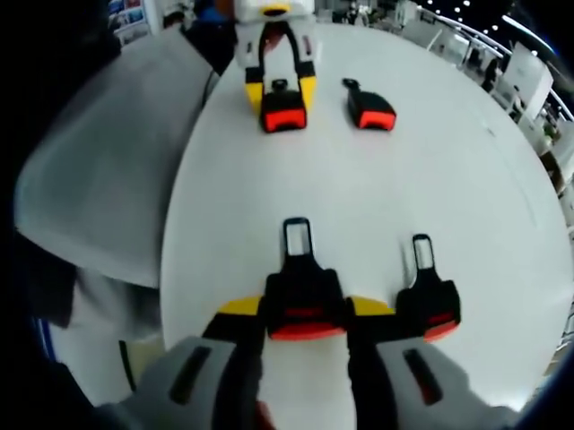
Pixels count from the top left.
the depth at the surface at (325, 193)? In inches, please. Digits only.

6.6

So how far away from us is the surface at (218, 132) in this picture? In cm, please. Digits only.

21.6

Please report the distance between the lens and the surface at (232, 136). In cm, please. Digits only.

20.9

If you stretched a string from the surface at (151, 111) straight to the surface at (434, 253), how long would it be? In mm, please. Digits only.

357

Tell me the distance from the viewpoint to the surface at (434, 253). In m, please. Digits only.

0.136

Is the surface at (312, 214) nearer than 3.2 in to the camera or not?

no

